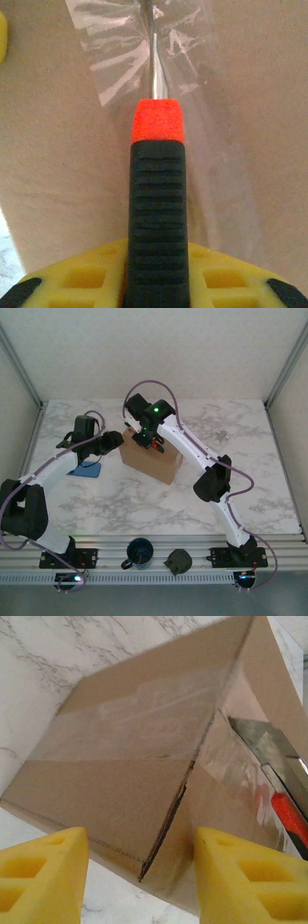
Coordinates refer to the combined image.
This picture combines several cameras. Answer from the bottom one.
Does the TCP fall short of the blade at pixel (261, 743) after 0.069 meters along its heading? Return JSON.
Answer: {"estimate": false}
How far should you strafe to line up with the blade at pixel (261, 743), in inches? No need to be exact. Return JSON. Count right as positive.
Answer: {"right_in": 2}
